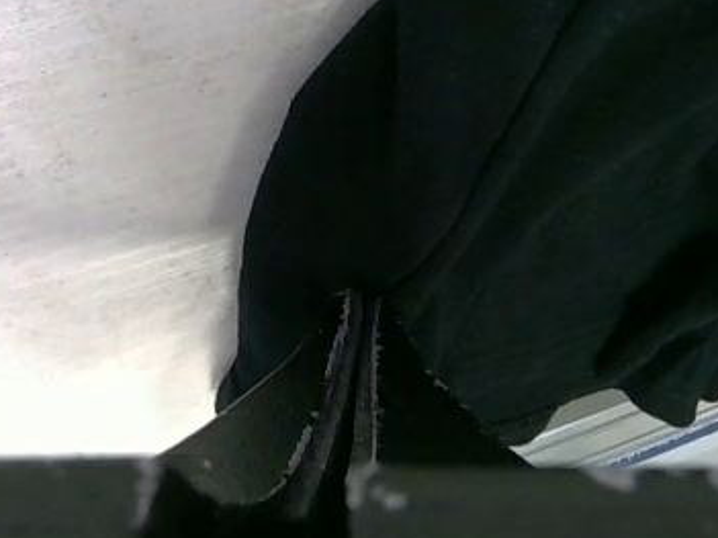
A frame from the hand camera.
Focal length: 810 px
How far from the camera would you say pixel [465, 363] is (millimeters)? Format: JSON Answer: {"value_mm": 210}
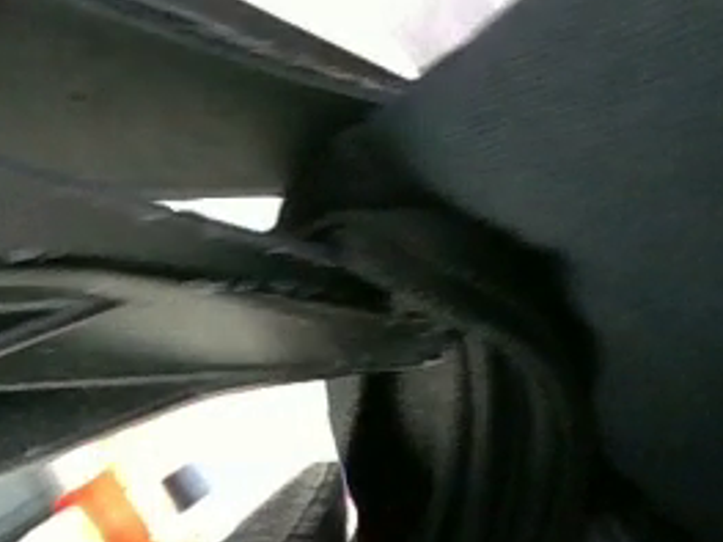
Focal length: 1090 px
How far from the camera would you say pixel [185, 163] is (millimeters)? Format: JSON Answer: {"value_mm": 126}
